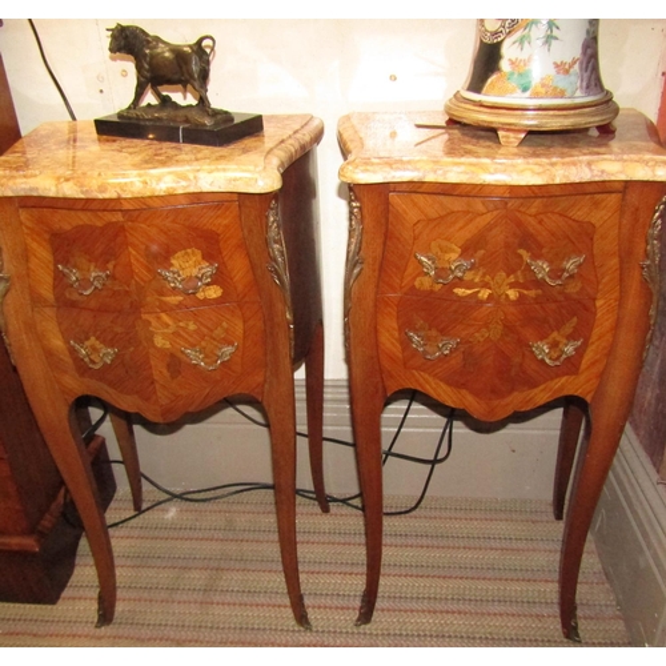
Side to side, the width of the ceramic vase lamp located at (x=534, y=79) is about 0.23 m.
Seen from the camera, the ceramic vase lamp located at (x=534, y=79) lies at a depth of 1.50 m.
The marquetry drawer front located at (x=502, y=247) appears at a camera distance of 1.47 m.
Based on the photo, the length of the marquetry drawer front located at (x=502, y=247) is estimated at 0.33 m.
In real life, the wooden drawer located at (x=136, y=256) is about 0.32 m long.
The bronze bull sculpture located at (x=164, y=63) is at a depth of 1.60 m.
